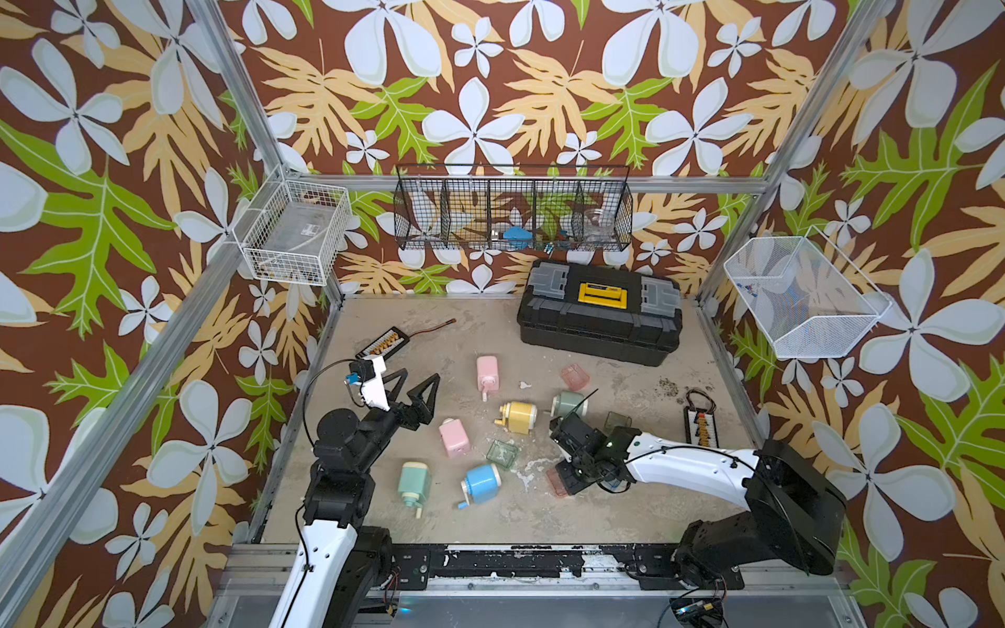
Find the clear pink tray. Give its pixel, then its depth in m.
(576, 379), 1.035 m
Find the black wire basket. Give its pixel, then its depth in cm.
(540, 209), 99.2 cm
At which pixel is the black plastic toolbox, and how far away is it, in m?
(620, 313), 0.954 m
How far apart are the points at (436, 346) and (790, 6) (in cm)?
104.0
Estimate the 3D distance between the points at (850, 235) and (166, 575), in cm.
134.2
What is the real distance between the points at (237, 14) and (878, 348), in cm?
131.1
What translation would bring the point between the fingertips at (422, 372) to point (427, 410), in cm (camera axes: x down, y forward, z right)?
5.7, -6.6, 2.2
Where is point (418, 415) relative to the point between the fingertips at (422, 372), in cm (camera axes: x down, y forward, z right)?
6.6, -6.5, 0.7
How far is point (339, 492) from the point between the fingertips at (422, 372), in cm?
24.3
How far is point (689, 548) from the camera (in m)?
0.65
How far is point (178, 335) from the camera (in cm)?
61.0
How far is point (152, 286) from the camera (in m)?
0.59
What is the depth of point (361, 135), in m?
0.87
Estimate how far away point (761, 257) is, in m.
1.00
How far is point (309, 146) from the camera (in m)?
0.89
